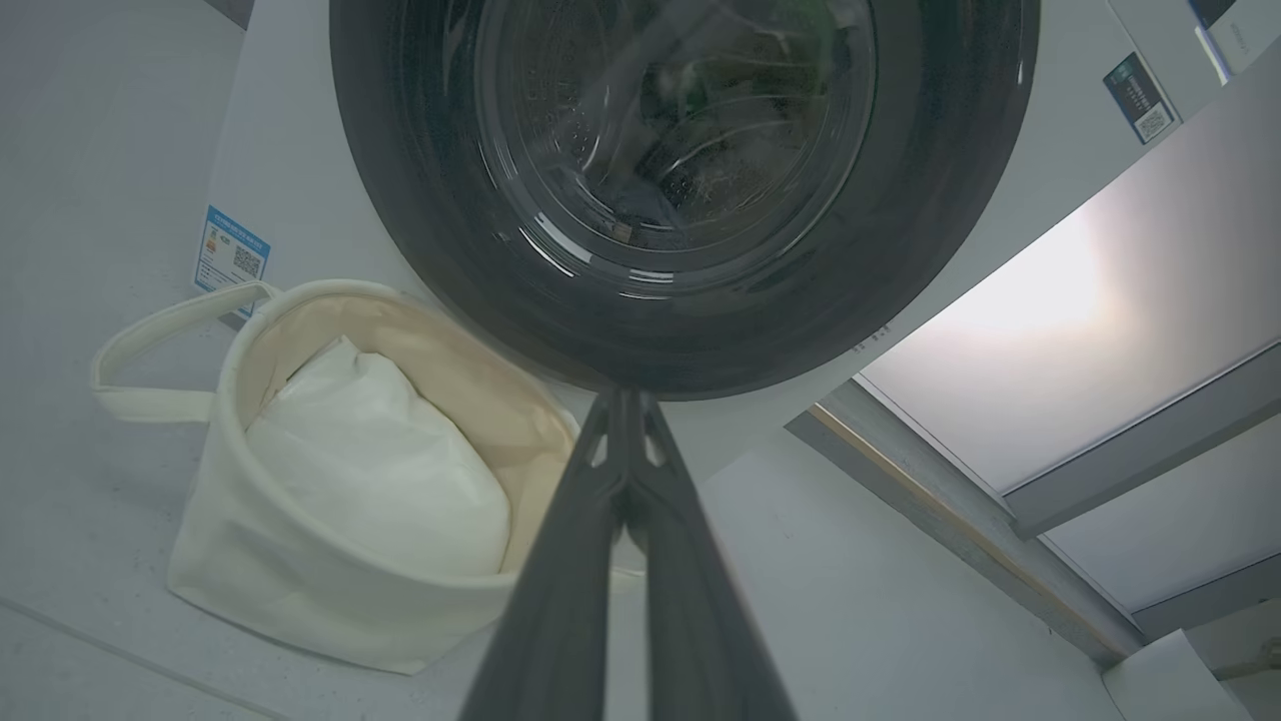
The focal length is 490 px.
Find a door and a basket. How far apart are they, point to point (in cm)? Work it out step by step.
Door: at (419, 199), depth: about 40.4 cm
Basket: at (260, 582), depth: about 34.1 cm
Offset across the image: about 30.4 cm
Depth offset = 40.4 - 34.1 = 6.3 cm
Straight-line distance = sqrt(offset across the image^2 + depth offset^2) = sqrt(30.4^2 + 6.3^2) = 31.0 cm
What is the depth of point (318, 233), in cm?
47.5
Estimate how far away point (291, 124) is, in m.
0.418
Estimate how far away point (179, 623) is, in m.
0.375
